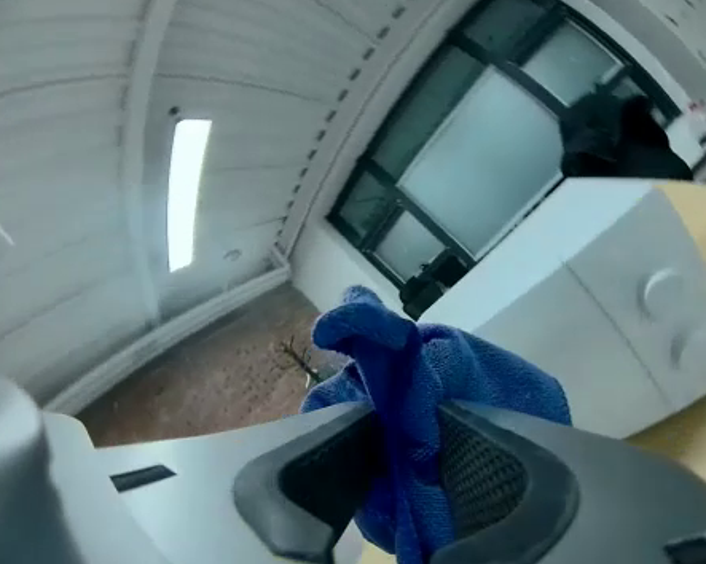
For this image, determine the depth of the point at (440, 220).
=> approx. 2.61 meters
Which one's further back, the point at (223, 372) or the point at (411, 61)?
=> the point at (223, 372)
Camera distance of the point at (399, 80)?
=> approx. 2.07 meters
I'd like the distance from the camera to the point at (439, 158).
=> approx. 2.37 meters
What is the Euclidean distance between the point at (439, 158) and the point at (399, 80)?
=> approx. 0.95 meters
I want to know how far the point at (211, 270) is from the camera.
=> approx. 2.92 meters
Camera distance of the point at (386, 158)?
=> approx. 2.79 meters
